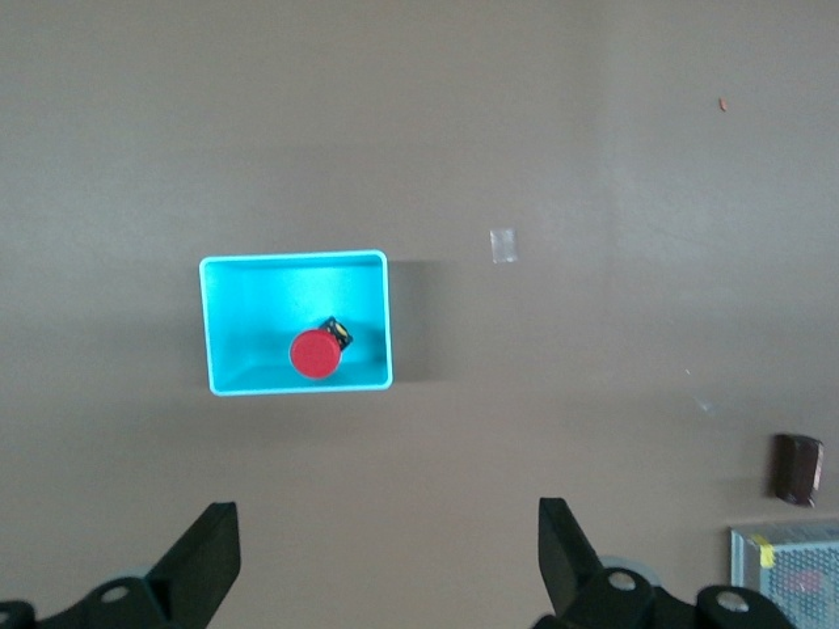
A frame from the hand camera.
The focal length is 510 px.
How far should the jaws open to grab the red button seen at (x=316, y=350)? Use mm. 38 mm.
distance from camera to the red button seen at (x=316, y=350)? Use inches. 15.2 in.
